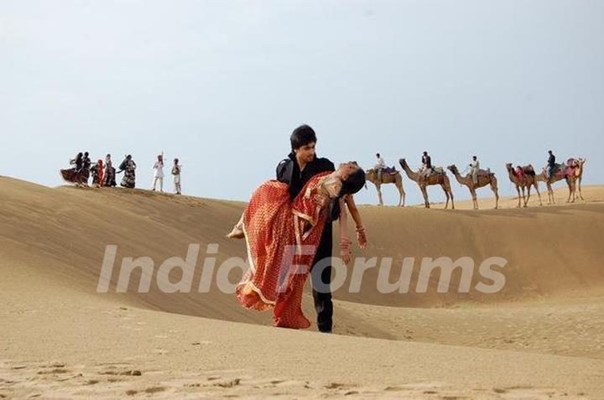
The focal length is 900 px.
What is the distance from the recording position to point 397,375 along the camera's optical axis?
490cm

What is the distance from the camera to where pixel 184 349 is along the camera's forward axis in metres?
5.84

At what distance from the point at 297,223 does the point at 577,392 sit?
326 centimetres

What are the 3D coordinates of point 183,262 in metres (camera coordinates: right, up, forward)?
(-2.07, -1.10, 15.63)

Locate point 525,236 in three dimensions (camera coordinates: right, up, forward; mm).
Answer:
(7443, -1201, 29812)

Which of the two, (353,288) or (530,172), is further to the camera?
(530,172)

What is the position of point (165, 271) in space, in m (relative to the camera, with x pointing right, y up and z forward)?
(-2.05, -1.07, 13.44)

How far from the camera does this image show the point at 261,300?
727 centimetres

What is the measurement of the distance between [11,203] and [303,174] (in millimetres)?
7869

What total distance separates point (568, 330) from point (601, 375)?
9.01 metres

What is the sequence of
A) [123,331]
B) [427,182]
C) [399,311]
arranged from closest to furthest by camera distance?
1. [123,331]
2. [399,311]
3. [427,182]

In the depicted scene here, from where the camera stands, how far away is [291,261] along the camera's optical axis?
7250 mm

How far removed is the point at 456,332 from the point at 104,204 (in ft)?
33.0

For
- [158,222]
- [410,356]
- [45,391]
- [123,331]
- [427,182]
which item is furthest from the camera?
[427,182]

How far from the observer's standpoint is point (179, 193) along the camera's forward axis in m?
30.9

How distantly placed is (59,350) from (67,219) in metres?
9.37

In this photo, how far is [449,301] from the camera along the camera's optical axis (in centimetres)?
2303

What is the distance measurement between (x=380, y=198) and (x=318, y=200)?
27936 millimetres

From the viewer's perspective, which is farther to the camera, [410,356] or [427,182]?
[427,182]

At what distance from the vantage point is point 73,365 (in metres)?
5.34

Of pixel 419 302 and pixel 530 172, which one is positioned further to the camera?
pixel 530 172

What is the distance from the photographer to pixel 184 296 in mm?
11734

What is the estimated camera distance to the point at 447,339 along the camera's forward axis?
13.3m
